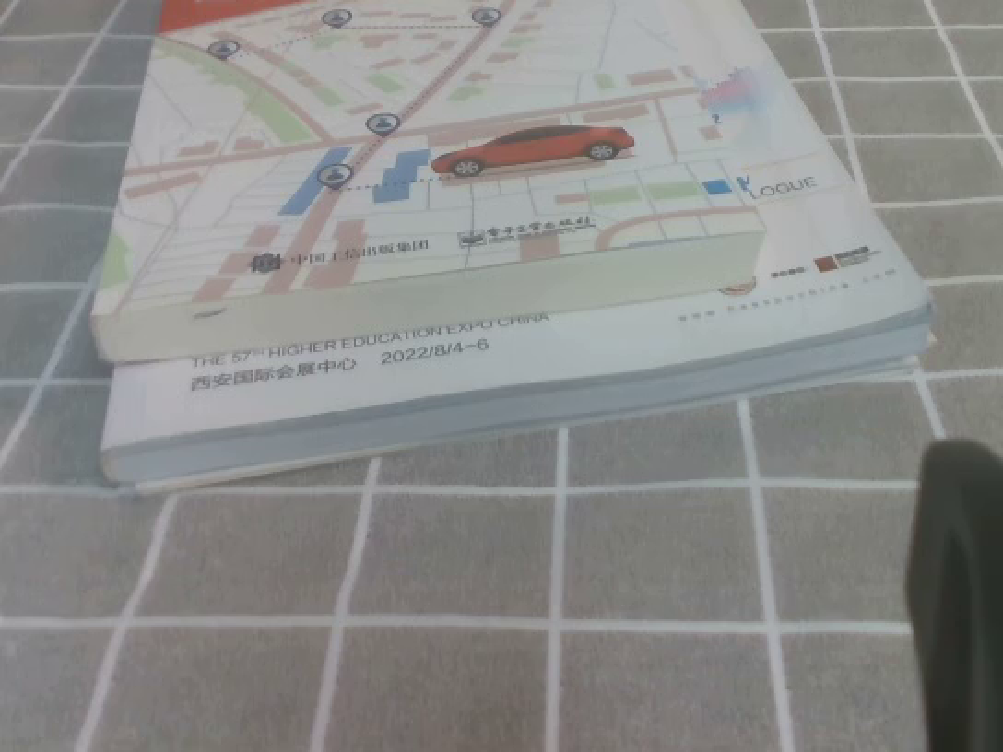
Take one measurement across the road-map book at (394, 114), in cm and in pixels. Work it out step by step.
True size: about 19.8 cm
Endpoints: (130, 146), (739, 74)
Size in pixels = sqrt((739 - 130)^2 + (146 - 74)^2) = 613 px
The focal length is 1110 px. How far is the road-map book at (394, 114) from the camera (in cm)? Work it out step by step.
Depth = focal length * true size / size in pixels = 1110 * 19.8 / 613 = 35.9 cm
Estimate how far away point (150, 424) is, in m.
0.274
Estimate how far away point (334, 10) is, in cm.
39.3
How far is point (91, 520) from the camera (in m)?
0.273
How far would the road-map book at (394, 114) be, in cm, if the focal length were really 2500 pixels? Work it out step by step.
Depth = focal length * true size / size in pixels = 2500 * 19.8 / 613 = 80.8 cm
